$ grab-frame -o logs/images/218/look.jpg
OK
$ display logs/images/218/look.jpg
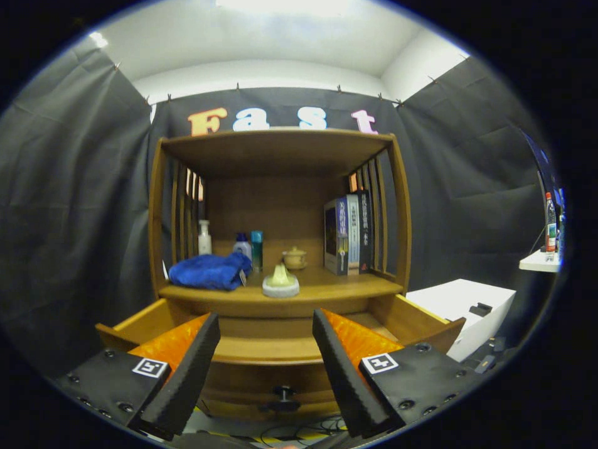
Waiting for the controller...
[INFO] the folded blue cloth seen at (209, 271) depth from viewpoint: 41 cm.
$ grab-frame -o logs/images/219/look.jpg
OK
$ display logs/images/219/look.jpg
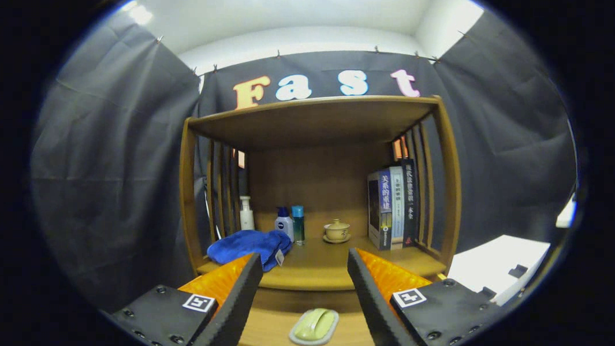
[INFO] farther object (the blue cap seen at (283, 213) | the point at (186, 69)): The point at (186, 69).
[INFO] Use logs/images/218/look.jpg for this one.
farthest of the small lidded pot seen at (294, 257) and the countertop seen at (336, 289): The small lidded pot.
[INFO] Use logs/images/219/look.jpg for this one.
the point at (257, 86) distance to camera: 122 cm.
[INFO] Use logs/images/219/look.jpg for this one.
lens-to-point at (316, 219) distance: 67 cm.
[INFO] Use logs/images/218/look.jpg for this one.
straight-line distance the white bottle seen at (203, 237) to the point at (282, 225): 29 cm.
